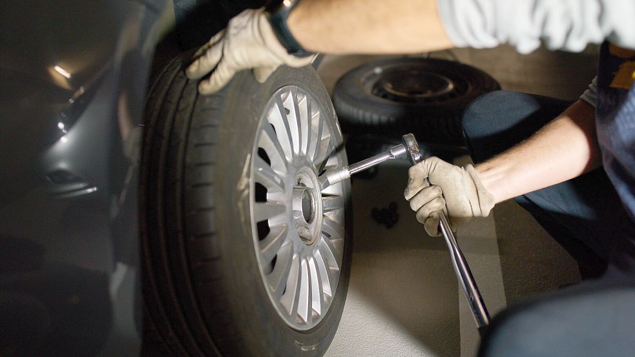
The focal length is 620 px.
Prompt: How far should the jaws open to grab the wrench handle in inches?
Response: 1.0 inches

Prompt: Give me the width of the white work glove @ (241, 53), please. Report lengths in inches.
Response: 4.4 inches

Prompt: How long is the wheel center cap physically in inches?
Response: 6.0 inches

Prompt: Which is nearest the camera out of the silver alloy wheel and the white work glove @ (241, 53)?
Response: the white work glove

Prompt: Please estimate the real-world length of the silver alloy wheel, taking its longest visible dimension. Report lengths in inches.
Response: 18.5 inches

